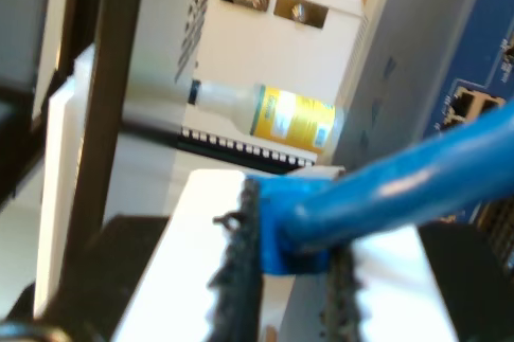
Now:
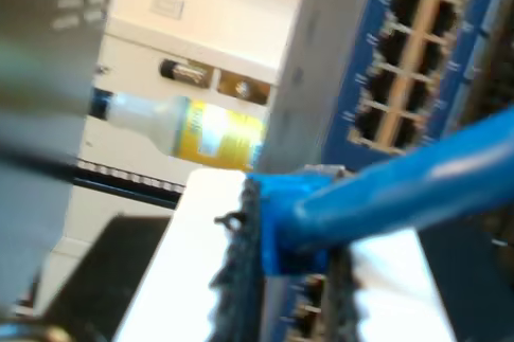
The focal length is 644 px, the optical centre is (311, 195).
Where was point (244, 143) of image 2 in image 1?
[312, 127]
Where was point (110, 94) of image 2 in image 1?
[199, 83]
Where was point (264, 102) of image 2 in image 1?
[321, 25]
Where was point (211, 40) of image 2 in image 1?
out of view
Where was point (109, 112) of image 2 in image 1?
[198, 99]
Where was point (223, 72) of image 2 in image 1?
out of view
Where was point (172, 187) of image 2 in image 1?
[245, 148]
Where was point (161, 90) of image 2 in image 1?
[221, 13]
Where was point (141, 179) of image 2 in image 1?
[218, 141]
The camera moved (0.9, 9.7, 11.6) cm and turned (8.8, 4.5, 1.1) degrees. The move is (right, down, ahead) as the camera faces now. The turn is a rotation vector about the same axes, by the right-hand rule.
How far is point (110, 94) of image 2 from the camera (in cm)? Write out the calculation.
Same point in image 1: (199, 83)
Lens distortion: small
With the camera's turn undone = (199, 83) rotated by (-8.8, -4.5, -1.1) degrees = (147, 185)
Shift in y = 185 − 94 = 91 px
Pixels from centre = 185 − 195 = -10 px
Depth = (focal length × move down − pixels from centre × move ahead) / shift = (644 × 9.7 − (-10) × 11.6) / 91 = (6246.8 − (-116)) / 91 = 6362.8 / 91 = 69.9 cm
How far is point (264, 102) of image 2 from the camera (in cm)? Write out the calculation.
Same point in image 1: (321, 25)
Lens distortion: small
With the camera's turn undone = (321, 25) rotated by (-8.8, -4.5, -1.1) degrees = (268, 128)
Shift in y = 128 − 102 = 26 px
Pixels from centre = 128 − 195 = -67 px
Depth = (focal length × move down − pixels from centre × move ahead) / shift = (644 × 9.7 − (-67) × 11.6) / 26 = (6246.8 − (-777.2)) / 26 = 7024 / 26 = 270.2 cm
